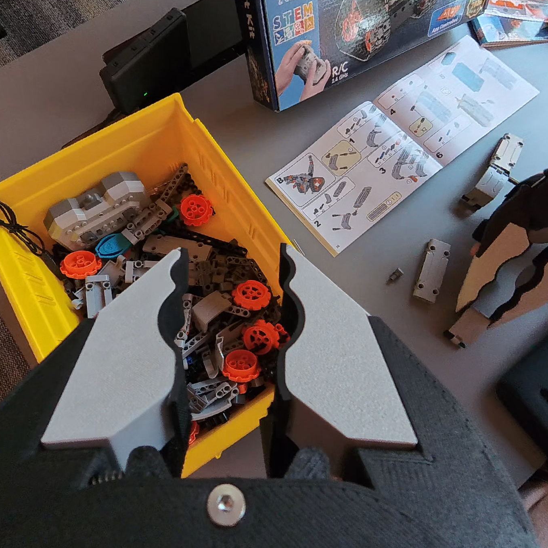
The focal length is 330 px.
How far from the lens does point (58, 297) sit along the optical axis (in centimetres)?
29.2

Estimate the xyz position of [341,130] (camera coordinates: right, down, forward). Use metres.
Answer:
(0.079, -0.177, 0.415)

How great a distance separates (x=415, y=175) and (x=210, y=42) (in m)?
0.33

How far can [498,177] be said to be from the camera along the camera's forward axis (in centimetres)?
40.6

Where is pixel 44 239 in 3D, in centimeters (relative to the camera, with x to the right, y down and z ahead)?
(-24.9, -3.8, 32.4)

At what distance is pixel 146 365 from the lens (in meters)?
0.07

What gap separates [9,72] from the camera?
40.3cm

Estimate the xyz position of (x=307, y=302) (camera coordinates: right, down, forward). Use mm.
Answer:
(9, 9, 101)

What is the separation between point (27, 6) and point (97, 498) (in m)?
2.02

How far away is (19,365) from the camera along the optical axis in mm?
928

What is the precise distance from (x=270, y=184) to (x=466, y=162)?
24.4 centimetres

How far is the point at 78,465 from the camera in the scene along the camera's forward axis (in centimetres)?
5.5

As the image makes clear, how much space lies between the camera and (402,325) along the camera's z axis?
37.2 cm

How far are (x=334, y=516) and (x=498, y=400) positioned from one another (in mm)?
391

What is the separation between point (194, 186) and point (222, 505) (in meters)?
0.37

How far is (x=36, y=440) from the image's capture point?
57 mm

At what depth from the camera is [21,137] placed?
379 mm

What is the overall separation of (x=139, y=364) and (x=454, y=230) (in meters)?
0.42
